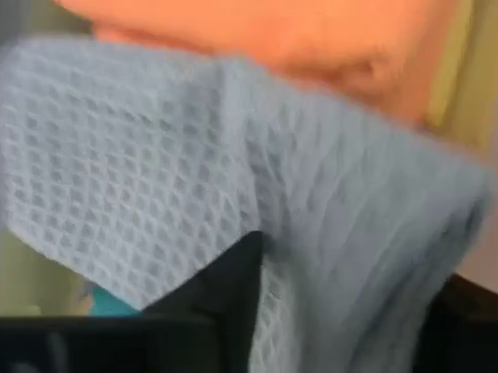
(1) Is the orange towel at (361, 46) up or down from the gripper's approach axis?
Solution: up
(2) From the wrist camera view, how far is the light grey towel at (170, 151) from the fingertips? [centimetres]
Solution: approximately 6.3 centimetres
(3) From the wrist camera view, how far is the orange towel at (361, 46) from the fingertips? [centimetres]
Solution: approximately 6.5 centimetres
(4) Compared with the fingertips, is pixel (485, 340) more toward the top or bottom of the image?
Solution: bottom
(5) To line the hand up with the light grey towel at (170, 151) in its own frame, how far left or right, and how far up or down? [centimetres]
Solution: left: 5.1 centimetres; up: 2.6 centimetres
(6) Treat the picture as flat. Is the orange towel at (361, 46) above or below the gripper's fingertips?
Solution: above
